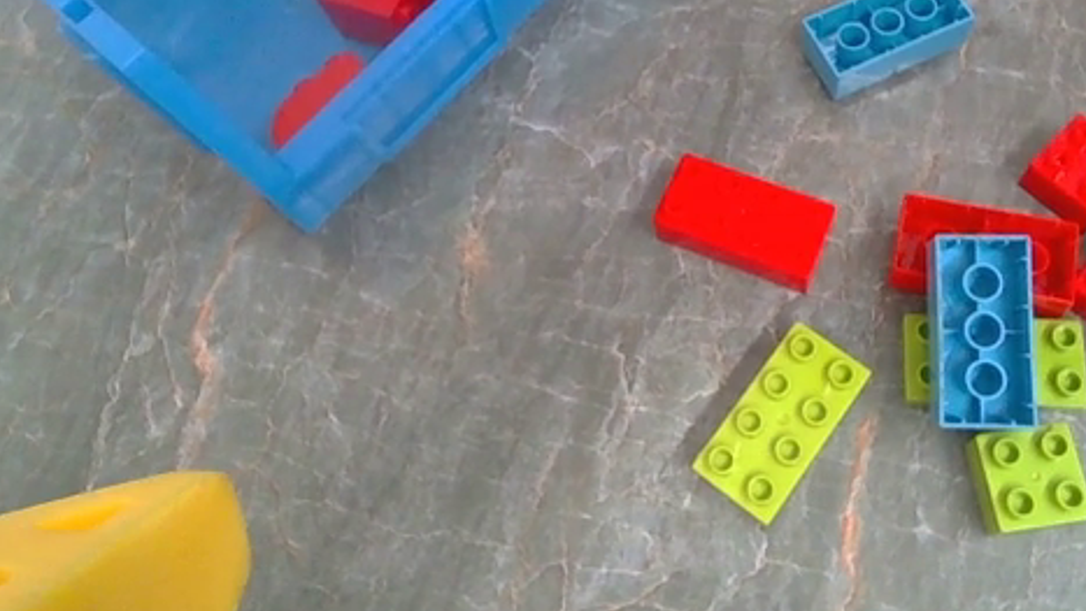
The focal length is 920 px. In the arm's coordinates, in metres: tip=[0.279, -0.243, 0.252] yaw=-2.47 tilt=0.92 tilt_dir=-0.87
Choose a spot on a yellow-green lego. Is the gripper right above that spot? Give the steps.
Yellow-green lego: at (773, 433)
Going straight down, the gripper lands at: (733, 604)
Offset right in the image ≈ 0.015 m
Offset up in the image ≈ 0.053 m
Image right, in the arm's axes = (cos(yaw), sin(yaw)) = (cos(-2.47), sin(-2.47)) = (-0.783, -0.622)
Image up, in the arm's axes = (-sin(yaw), cos(yaw)) = (0.622, -0.783)
Move = offset right * image right + offset up * image up = 0.015 * (-0.783, -0.622) + 0.053 * (0.622, -0.783) = (0.021, -0.051) m
Target = tip + move = (0.279, -0.243) + (0.021, -0.051) = (0.300, -0.294) m
Distance to move = sqrt(0.021^2 + (-0.051)^2) = 0.055 m
Lined up (within 0.02 m)? 0.055 >= 0.02, so no
